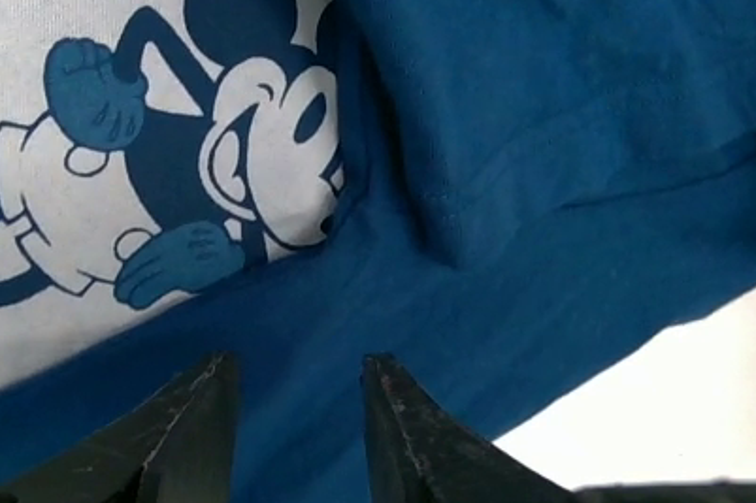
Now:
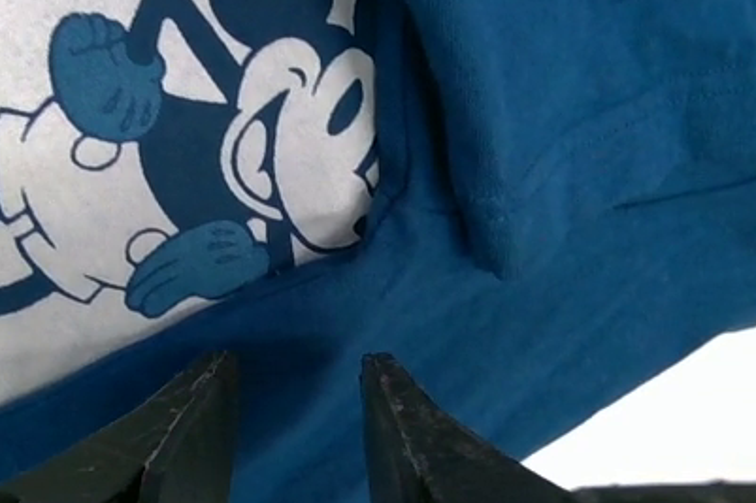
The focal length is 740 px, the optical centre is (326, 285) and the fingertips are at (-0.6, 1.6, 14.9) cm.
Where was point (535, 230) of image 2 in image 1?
[485, 227]
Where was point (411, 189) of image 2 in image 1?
[372, 191]
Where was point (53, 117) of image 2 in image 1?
[48, 129]
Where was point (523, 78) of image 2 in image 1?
[469, 90]
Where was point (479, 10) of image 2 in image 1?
[424, 31]
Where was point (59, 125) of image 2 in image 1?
[54, 136]
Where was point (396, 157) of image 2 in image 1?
[358, 162]
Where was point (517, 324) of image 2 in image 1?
[477, 316]
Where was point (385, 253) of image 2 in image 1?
[348, 248]
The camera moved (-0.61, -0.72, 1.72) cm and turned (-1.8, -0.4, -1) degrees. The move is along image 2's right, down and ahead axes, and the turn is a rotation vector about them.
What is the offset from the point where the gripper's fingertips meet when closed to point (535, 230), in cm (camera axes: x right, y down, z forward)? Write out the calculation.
In image 1: (485, 227)
Lens distortion: small
Corrected for the turn = (485, 227) rotated by (1.8, 0.4, 1) degrees = (492, 206)
Disparity in x = 492 - 535 = -43 px
Pixels from centre = 492 - 326 = 166 px
Depth = (focal length * move right - pixels from centre * move ahead) / disparity = (740 * (-0.61) - 166 * 1.72) / (-43) = (-451.4 - 285.52) / (-43) = -736.92 / (-43) = 17.1 cm
Right of the camera = (x - centre x) * depth / focal length = (535 - 326) * 17.1 / 740 = 4.8 cm
Down from the camera = (y - centre y) * depth / focal length = (230 - 285) * 17.1 / 740 = -1.3 cm
From the fingertips = (right, down, depth) - fingertips = (4.8, -1.3, 17.1) - (-0.6, 1.6, 14.9) = (5.4, -2.9, 2.2) cm
Is that point where the fingertips would close? no
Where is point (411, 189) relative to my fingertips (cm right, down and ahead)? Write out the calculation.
In image 1: (372, 191)
Lens distortion: small
Corrected for the turn = (372, 191) rotated by (1.8, 0.4, 1) degrees = (379, 168)
Disparity in x = 379 - 411 = -32 px
Pixels from centre = 379 - 326 = 53 px
Depth = (focal length * move right - pixels from centre * move ahead) / disparity = (740 * (-0.61) - 53 * 1.72) / (-32) = (-451.4 - 91.16) / (-32) = -542.56 / (-32) = 17.0 cm
Right of the camera = (x - centre x) * depth / focal length = (411 - 326) * 17.0 / 740 = 2.0 cm
Down from the camera = (y - centre y) * depth / focal length = (189 - 285) * 17.0 / 740 = -2.2 cm
From the fingertips = (right, down, depth) - fingertips = (2.0, -2.2, 17.0) - (-0.6, 1.6, 14.9) = (2.6, -3.8, 2.1) cm
Is that point where the fingertips would close? no
